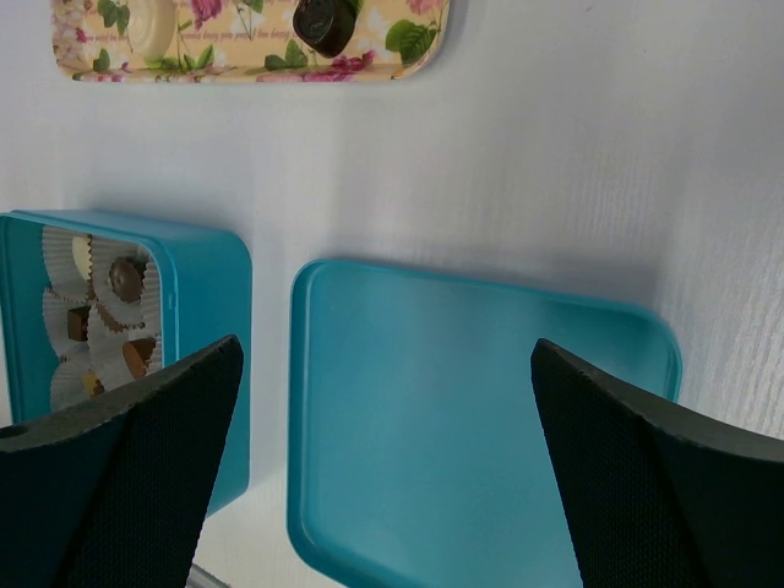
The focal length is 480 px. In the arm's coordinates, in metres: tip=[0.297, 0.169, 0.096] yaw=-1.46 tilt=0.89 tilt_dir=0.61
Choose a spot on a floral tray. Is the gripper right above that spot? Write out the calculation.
Floral tray: at (224, 39)
Going straight down, the gripper lands at: (479, 314)
Gap right in the image ≈ -0.148 m
Gap up in the image ≈ 0.144 m
Image right, in the arm's axes = (cos(yaw), sin(yaw)) = (cos(-1.46), sin(-1.46)) = (0.111, -0.994)
Image up, in the arm's axes = (-sin(yaw), cos(yaw)) = (0.994, 0.111)
Move = gap right × image right + gap up × image up = -0.148 × (0.111, -0.994) + 0.144 × (0.994, 0.111) = (0.127, 0.163) m
Target = tip + move = (0.297, 0.169) + (0.127, 0.163) = (0.424, 0.332) m
Length of the move = √(0.127² + 0.163²) = 0.207 m
Lined up (within 0.02 m)? 0.207 ≥ 0.02, so no
